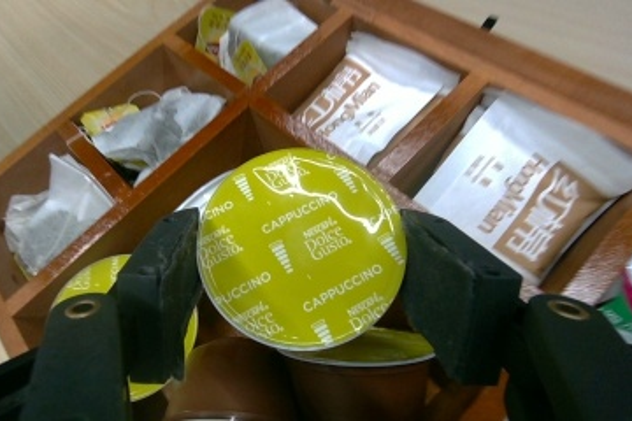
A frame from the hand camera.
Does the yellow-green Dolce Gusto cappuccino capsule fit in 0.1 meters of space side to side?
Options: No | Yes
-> Yes
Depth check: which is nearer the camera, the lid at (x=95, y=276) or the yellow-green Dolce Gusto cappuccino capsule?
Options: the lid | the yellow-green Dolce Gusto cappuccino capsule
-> the yellow-green Dolce Gusto cappuccino capsule
